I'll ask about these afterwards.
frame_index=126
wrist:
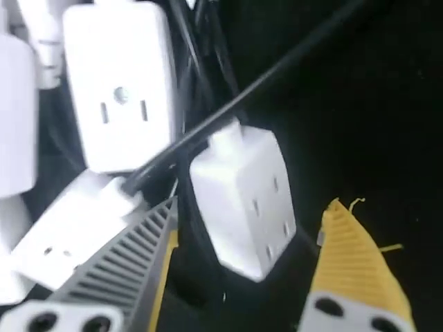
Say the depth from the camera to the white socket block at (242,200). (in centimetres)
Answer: 10.2
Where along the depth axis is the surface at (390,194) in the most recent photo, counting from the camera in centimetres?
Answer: 13.7
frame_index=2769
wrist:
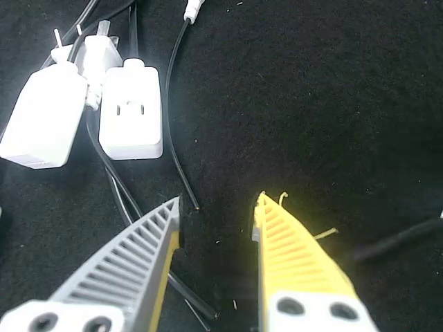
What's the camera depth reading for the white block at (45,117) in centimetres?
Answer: 15.3
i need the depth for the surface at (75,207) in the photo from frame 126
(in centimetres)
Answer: 10.8
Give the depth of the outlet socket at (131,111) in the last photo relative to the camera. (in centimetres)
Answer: 16.3
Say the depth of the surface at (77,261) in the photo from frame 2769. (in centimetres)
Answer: 15.6
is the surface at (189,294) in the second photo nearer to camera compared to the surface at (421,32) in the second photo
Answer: yes
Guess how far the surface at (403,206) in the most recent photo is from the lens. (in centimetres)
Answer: 17.9
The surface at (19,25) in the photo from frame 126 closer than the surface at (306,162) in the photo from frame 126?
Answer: yes
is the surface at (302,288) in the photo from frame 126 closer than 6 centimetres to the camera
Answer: no
